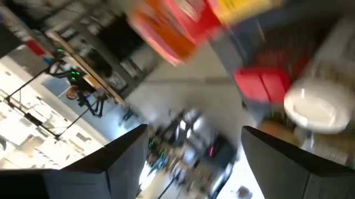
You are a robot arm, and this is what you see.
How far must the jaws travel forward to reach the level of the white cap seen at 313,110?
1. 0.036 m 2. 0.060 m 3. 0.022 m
1
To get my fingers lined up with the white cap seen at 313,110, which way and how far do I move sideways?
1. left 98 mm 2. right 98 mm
2
